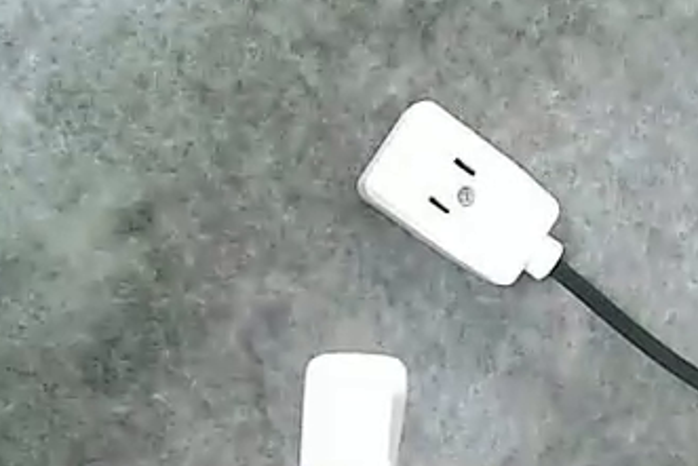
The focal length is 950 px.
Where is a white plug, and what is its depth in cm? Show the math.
Location: (433, 178)
Opposite edges: (384, 140), (556, 262)
Apparent size = √((556 - 384)² + (262 - 140)²) = 211 px
Actual size ≈ 5.9 cm
Depth = focal length · actual size / apparent size = 950 · 5.9 / 211 = 26.6 cm
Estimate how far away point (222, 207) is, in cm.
26.5
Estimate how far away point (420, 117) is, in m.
0.261
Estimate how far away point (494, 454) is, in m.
0.277
